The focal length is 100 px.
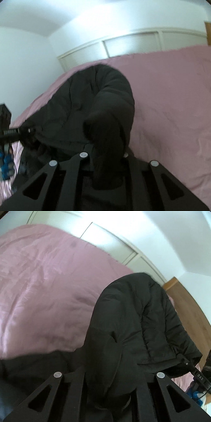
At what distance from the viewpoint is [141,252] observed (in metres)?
1.032

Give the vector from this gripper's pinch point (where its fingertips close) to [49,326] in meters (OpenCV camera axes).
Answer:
(-0.147, -0.017, 0.098)

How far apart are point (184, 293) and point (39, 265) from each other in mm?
1617

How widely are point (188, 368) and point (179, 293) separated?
1.414 m

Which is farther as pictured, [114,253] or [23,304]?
[114,253]

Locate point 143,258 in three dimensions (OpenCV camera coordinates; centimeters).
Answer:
(49.5, -78.0, 111.0)

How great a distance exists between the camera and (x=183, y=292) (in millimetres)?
1107

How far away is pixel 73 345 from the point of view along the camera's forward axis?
237 millimetres

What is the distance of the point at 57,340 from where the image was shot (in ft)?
0.723

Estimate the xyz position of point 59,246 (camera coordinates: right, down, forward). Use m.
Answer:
(-0.294, -0.444, 0.467)

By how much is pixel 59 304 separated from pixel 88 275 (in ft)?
0.833

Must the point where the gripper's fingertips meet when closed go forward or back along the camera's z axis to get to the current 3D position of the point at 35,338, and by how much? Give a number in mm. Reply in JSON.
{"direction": "forward", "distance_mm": 59}

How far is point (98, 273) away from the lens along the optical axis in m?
0.543

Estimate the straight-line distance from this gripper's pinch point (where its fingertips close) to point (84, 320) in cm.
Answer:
19.2

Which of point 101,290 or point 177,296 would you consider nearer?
point 101,290

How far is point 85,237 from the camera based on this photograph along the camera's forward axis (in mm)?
883

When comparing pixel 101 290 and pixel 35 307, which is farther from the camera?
pixel 101 290

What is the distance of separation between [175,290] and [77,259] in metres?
1.426

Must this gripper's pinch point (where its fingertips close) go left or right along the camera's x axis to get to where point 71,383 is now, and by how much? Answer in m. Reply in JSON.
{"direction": "left", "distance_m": 0.030}

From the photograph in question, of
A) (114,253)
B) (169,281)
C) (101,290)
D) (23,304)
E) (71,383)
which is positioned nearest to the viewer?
(71,383)

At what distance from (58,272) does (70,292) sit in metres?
0.120

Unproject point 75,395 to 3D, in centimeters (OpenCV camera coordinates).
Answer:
(-2.0, 5.0, 4.7)

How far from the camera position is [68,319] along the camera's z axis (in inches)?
10.68

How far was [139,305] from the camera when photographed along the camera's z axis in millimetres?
237

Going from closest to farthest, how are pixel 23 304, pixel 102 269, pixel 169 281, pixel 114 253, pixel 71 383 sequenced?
pixel 71 383
pixel 23 304
pixel 102 269
pixel 114 253
pixel 169 281

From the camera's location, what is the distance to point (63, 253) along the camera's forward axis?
0.448 meters

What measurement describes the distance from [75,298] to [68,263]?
9.56 inches
